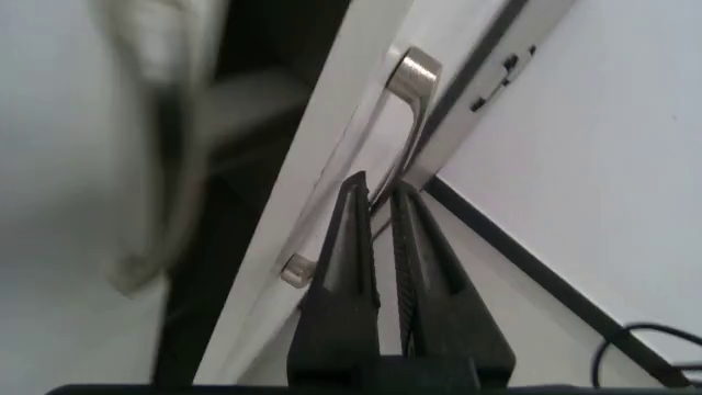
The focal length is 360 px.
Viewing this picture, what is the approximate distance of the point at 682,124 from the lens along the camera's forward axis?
79.4 centimetres

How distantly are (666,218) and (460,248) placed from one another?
54.2 cm

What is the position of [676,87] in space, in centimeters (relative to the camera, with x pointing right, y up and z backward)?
(75.1, 25.9, -78.6)

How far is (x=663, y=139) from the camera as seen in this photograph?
87.3 cm

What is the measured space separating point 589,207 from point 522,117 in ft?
1.154

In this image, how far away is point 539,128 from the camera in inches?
38.48

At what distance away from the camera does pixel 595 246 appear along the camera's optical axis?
3.261 feet

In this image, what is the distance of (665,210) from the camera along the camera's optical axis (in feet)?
2.791

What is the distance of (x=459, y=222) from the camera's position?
48.78 inches

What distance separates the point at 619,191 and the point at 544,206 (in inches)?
7.27

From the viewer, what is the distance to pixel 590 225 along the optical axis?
1.038 metres

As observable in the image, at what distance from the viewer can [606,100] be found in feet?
2.965

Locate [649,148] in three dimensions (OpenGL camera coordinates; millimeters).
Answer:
(787, 136, -896)

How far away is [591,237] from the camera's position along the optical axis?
3.356ft

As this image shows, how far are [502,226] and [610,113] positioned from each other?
0.441 metres

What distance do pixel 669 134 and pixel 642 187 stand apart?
0.140 metres

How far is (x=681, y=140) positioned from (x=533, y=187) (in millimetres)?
364

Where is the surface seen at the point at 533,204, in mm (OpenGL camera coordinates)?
(566, -10, -1061)
